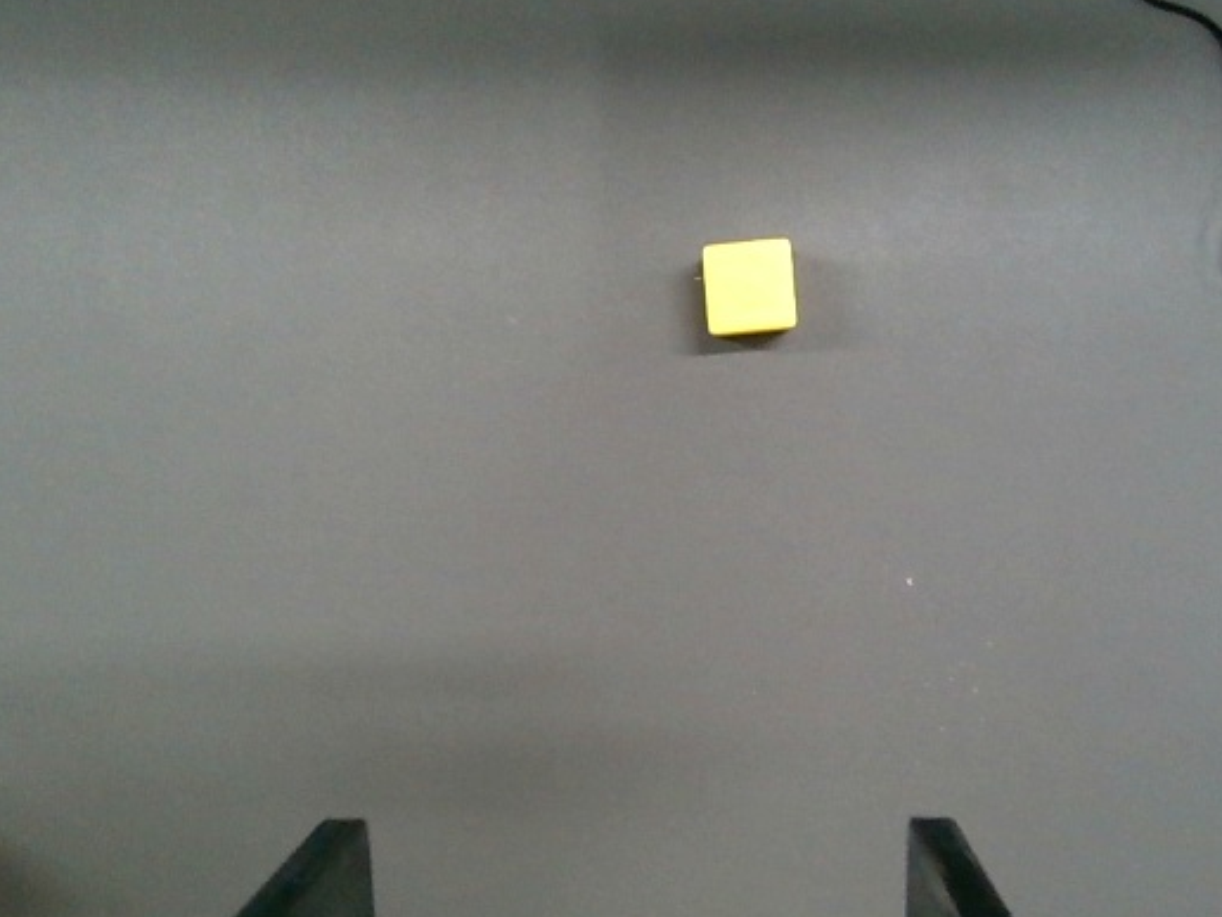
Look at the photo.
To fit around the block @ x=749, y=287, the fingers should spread 6 centimetres.
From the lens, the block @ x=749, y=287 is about 52 centimetres away.
